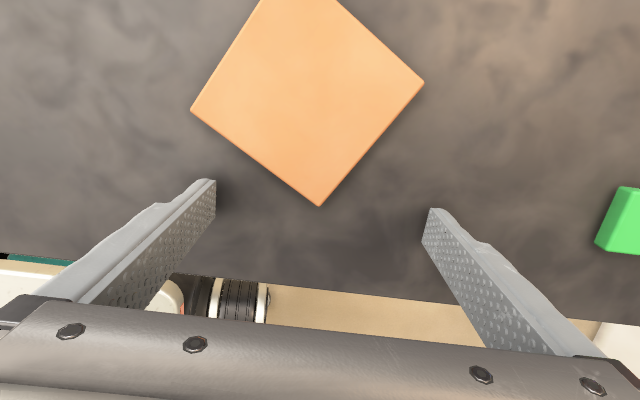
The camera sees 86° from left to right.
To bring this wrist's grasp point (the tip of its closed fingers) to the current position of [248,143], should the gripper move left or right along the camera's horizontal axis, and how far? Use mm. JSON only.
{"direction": "left", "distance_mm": 42}

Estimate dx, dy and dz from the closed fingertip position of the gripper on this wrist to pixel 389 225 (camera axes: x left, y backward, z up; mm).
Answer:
(-43, -10, -9)

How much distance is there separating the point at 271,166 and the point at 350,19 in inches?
3.44

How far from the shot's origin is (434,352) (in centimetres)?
7.5

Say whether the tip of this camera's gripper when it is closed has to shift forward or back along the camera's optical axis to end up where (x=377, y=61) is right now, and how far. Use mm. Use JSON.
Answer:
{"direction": "back", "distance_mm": 31}

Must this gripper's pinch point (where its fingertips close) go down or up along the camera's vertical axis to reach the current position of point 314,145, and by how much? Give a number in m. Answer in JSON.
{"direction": "up", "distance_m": 0.038}

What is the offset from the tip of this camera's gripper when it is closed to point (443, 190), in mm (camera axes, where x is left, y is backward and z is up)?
(-75, -2, 13)

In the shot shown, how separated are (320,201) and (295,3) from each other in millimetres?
105

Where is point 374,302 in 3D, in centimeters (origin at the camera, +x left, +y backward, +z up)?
(-17.9, -112.2, -33.7)

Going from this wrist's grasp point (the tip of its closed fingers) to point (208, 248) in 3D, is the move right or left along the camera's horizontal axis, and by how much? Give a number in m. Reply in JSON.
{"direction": "left", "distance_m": 0.075}

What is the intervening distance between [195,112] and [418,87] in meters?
0.121

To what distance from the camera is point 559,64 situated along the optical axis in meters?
0.185

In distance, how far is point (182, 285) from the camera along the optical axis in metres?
0.473

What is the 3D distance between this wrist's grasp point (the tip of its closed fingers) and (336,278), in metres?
0.053

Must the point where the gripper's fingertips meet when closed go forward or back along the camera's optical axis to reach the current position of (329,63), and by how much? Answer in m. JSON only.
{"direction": "back", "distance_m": 0.030}

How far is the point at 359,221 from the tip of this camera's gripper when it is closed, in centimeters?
2.6

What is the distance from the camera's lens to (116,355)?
0.063 m

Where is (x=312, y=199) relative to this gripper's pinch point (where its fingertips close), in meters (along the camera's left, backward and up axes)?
(0.006, 0.004, 0.008)

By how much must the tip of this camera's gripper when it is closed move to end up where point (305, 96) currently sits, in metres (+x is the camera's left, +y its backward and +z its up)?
(0.009, 0.025, 0.063)

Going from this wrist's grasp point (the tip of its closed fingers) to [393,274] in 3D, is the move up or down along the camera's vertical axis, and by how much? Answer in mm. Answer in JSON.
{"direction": "down", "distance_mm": 43}
